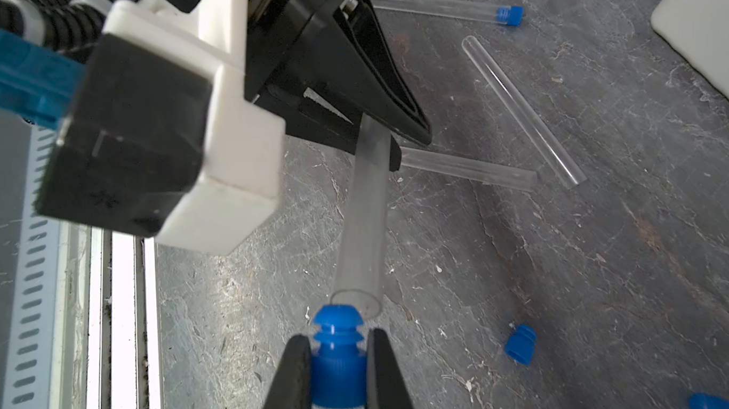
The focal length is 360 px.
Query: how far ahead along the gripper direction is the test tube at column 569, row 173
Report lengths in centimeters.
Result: Something like 18.7 centimeters.
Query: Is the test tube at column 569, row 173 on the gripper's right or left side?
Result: The test tube at column 569, row 173? right.
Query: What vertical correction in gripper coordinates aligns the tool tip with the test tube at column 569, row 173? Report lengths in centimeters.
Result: In the tool frame, the vertical correction needed to align with the test tube at column 569, row 173 is 4.7 centimeters down.
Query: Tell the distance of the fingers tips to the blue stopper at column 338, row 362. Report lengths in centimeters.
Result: The fingertips are 0.9 centimeters from the blue stopper at column 338, row 362.
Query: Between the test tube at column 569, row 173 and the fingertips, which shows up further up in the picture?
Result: In the picture, the test tube at column 569, row 173 appears further up.
